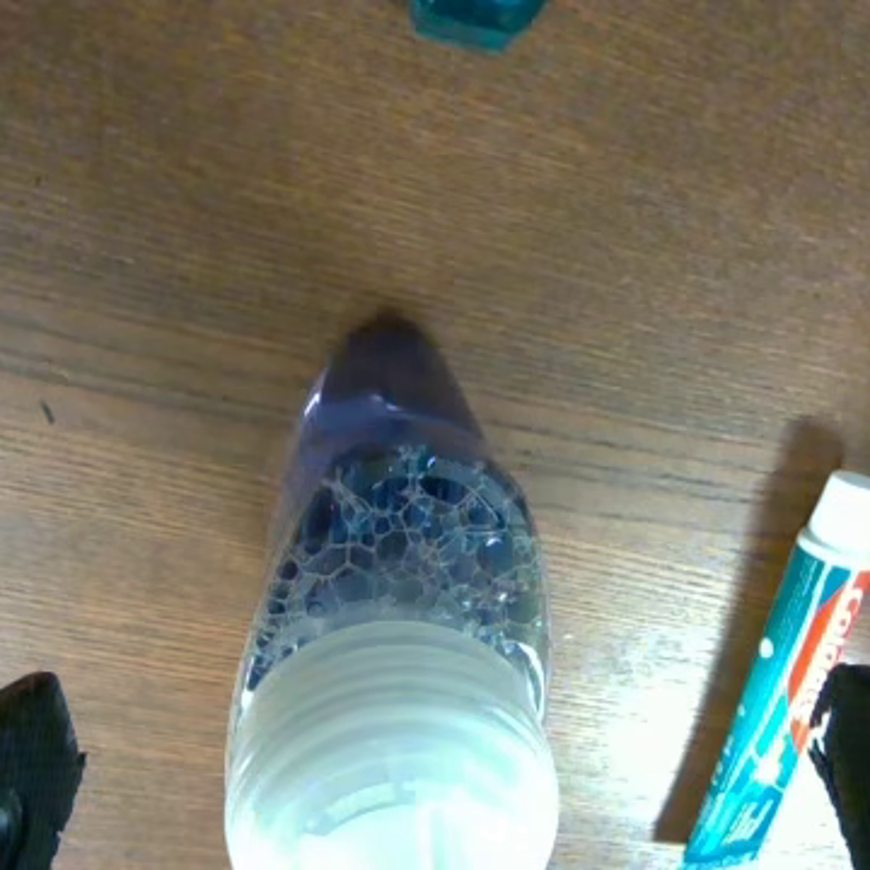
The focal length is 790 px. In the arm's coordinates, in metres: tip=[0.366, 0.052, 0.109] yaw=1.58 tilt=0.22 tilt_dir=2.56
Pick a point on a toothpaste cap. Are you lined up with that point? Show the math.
Toothpaste cap: at (854, 499)
Spot straight below the gripper: (448, 713)
Error right in the image ≈ 0.125 m
Error up in the image ≈ -0.016 m, ignoring height (the point only appears above the landing spot because of the viewpoint)
Image right, in the arm's axes = (cos(yaw), sin(yaw)) = (cos(1.58), sin(1.58)) = (-0.009, 1.000)
Image up, in the arm's axes = (-sin(yaw), cos(yaw)) = (-1.000, -0.009)
Move = error right × image right + error up × image up = 0.125 × (-0.009, 1.000) + (-0.016) × (-1.000, -0.009) = (0.015, 0.125) m
New position = tip + move = (0.366, 0.052) + (0.015, 0.125) = (0.381, 0.177) m
Length of the move = √(0.015² + 0.125²) = 0.126 m
Lined up (within 0.02 m)? 0.126 ≥ 0.02, so no
